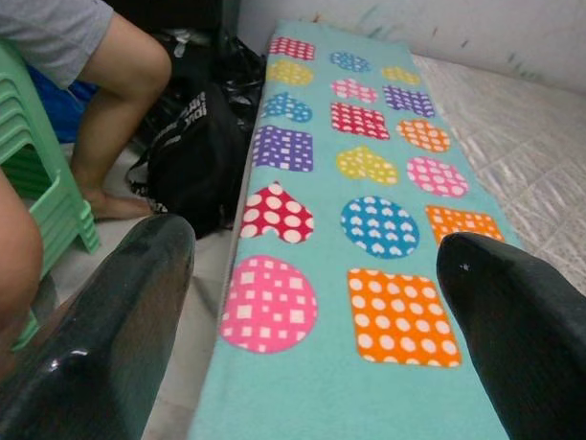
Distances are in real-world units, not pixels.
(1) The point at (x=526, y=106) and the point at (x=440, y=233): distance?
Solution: Around 84.1cm
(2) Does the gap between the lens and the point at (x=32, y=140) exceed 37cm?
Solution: Yes
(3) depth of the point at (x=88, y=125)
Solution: Around 85.2cm
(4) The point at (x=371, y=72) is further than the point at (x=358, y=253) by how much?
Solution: Around 54.5cm
